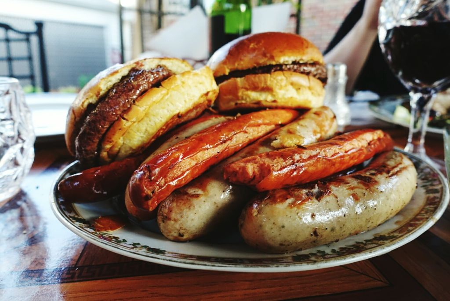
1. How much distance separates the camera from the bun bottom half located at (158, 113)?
Close to 262 mm.
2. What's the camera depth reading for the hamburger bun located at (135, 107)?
I'd estimate 256 mm.
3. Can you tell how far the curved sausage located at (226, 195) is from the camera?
221 mm from the camera.
